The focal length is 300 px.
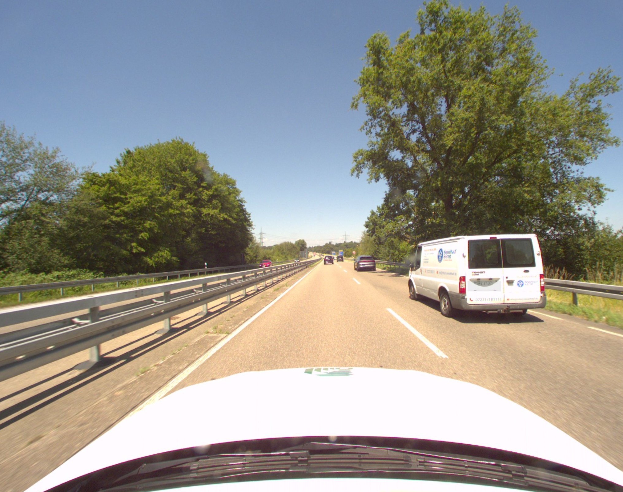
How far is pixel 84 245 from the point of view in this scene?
2586 centimetres

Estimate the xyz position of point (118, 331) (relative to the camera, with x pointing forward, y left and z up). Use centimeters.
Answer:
(459, 289, -127)

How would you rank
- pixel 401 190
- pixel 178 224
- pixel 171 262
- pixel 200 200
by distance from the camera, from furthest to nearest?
1. pixel 200 200
2. pixel 178 224
3. pixel 171 262
4. pixel 401 190

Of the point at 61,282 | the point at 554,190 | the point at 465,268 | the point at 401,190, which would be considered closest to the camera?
the point at 465,268

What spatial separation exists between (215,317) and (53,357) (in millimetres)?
4347

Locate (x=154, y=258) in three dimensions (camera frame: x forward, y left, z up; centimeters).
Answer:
(2670, 1355, -112)

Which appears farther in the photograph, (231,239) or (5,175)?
(231,239)

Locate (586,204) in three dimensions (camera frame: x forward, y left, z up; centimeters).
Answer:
(1563, -1503, 221)

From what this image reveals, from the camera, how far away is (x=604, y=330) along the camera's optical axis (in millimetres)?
5411

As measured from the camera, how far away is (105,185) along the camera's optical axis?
86.8 ft

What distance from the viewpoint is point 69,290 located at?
58.8ft

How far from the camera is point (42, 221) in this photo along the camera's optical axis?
70.9 feet

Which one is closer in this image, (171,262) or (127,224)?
(127,224)

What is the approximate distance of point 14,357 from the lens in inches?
126

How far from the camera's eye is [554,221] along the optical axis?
1783cm

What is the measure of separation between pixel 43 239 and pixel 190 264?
15.5 metres

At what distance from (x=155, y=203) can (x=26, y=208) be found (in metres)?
8.85

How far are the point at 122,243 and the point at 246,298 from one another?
20.1 metres

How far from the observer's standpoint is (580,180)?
1631 cm

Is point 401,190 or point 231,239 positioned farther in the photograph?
point 231,239

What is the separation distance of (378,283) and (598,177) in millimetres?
13652

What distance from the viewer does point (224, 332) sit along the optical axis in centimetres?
607

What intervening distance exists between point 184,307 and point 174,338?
3.03ft
